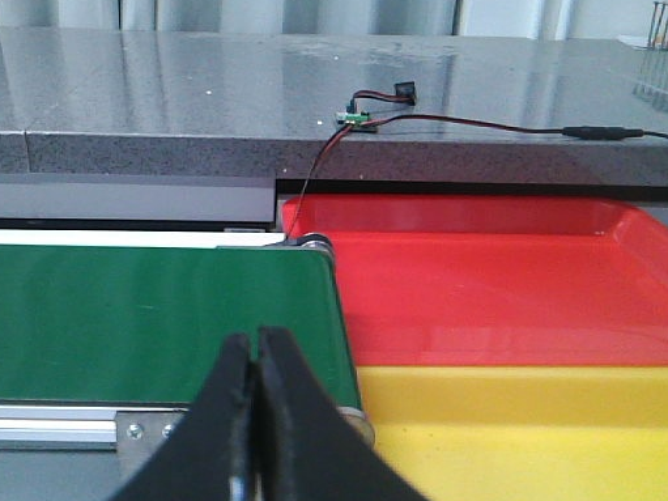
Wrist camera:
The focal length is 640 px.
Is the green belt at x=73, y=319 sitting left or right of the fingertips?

Left.

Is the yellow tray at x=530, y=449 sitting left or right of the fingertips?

Right.

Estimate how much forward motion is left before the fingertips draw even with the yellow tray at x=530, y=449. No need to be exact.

19 cm.

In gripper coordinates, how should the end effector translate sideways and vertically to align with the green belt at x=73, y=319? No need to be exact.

Left: 10 cm, down: 11 cm.

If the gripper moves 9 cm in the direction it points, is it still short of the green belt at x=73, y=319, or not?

Yes.

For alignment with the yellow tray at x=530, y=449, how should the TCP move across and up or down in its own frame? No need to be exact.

Right: 15 cm, down: 18 cm.

